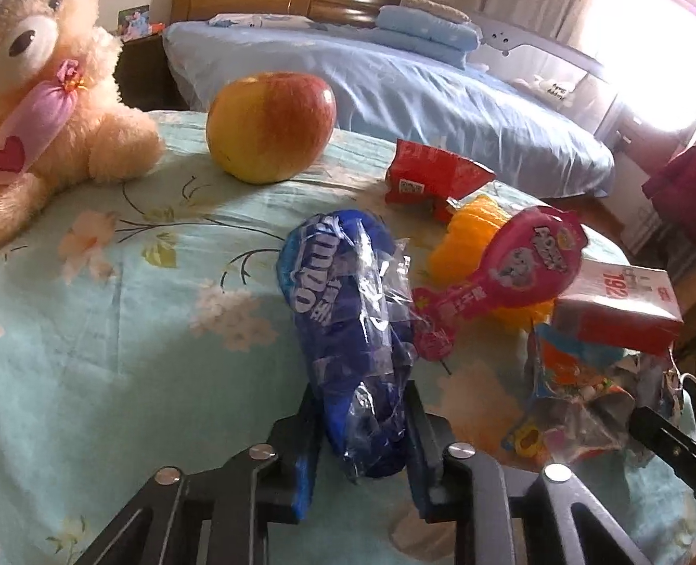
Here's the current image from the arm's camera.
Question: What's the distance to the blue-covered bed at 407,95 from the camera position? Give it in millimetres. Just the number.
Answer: 388

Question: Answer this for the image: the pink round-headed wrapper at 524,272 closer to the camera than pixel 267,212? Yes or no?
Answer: yes

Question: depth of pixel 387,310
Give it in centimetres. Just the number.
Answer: 10.5

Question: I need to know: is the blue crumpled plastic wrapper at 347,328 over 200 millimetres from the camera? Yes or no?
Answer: no

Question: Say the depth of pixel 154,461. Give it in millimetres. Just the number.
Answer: 90

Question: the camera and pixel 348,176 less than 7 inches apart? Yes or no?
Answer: no

